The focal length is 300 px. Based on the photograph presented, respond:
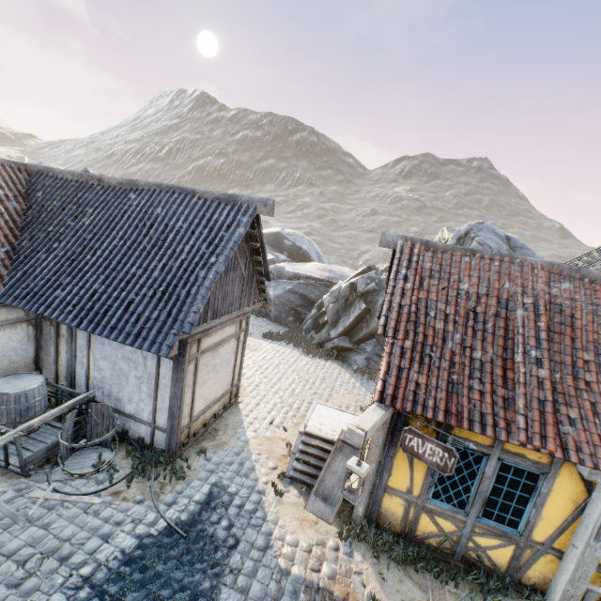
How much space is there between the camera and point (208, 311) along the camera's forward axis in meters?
6.85

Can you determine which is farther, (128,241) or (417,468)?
(128,241)

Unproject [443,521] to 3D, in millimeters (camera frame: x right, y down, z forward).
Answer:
(2681, 4140, 5625)

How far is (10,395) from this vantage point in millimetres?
6297

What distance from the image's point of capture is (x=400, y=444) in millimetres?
5270

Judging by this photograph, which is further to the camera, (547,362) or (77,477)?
(77,477)

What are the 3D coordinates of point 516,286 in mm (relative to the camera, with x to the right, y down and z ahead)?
(4317, -273, 6020)

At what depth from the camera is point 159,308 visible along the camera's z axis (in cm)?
584

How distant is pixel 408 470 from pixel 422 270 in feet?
13.1

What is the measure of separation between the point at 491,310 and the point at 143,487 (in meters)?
7.80

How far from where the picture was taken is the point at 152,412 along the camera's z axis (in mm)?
6828

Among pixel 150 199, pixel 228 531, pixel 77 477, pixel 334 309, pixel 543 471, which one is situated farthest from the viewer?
pixel 334 309

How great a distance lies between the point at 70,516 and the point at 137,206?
6494mm

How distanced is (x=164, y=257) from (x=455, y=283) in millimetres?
6206

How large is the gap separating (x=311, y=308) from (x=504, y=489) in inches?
557

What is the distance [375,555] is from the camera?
5.52 meters

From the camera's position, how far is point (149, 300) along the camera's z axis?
19.6ft

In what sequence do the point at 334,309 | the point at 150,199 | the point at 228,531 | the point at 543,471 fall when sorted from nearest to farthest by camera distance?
the point at 543,471 → the point at 228,531 → the point at 150,199 → the point at 334,309

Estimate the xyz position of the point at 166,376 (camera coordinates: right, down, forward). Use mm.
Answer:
(-2936, 1659, 6594)

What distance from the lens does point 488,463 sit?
5.21 metres

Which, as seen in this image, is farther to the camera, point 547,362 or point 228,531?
point 228,531

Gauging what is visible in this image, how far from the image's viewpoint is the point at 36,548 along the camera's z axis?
15.5 ft

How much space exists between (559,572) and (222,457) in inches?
262
